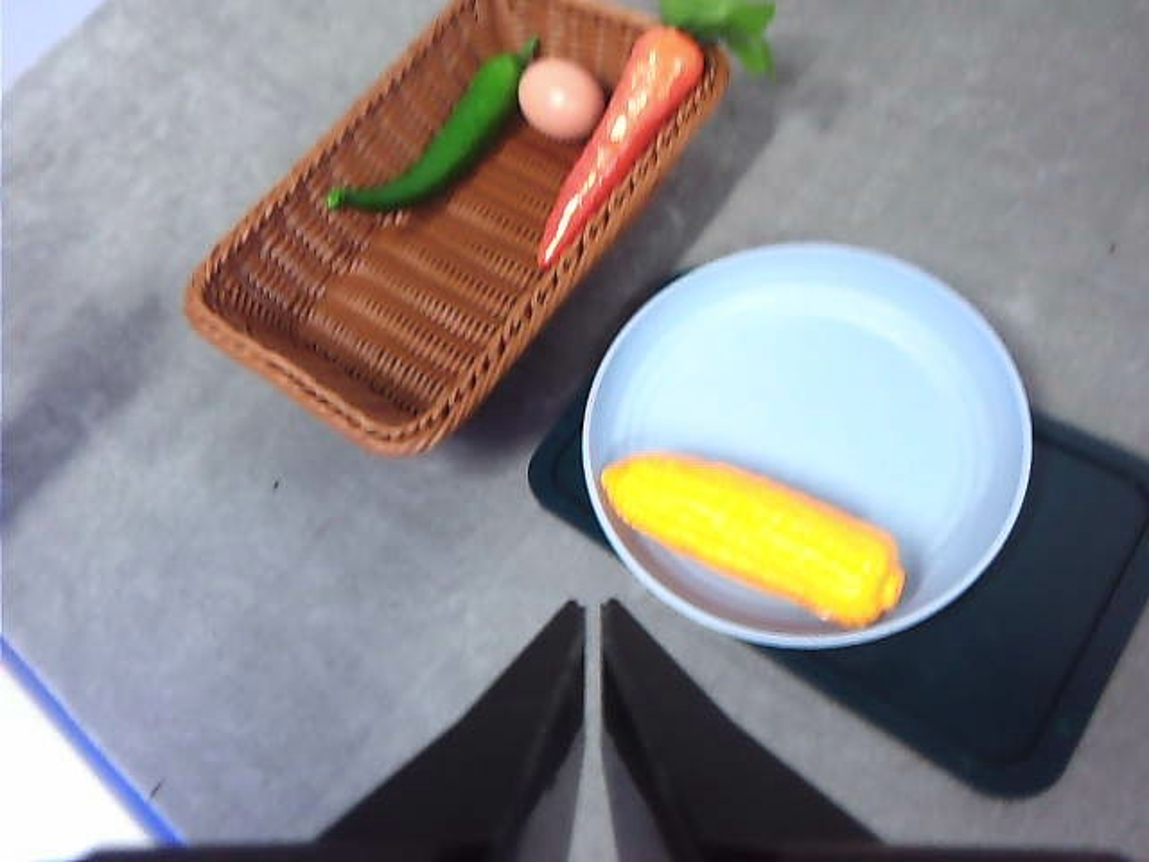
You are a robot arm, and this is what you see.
Operator: Which border of the image, right or left, is nearer to the flat black tray at (1060, 613)?
Robot: right
Operator: Cutting a taut straight cable from the camera to each object, which object, the yellow-orange corn or the green pepper at (440, 135), gets the shorter cable?
Robot: the yellow-orange corn
Operator: Suppose a detector swapped the horizontal pixel positions of the carrot and the green pepper at (440, 135), with x growing rightward. Would the x-value it gives the carrot be too small or too large?
Robot: too small
Operator: Which way, left or right, would the green pepper at (440, 135) travel in the picture if someone kicked it straight at the yellow-orange corn?
Robot: right
Operator: If something struck the light blue plate at (844, 343) on its left as seen in the photo, would the light blue plate at (844, 343) move toward the edge or the middle of the frame?
Robot: the edge
Operator: Would rotating the camera to the left push the flat black tray at (1060, 613) further from the centre of view?
Robot: yes
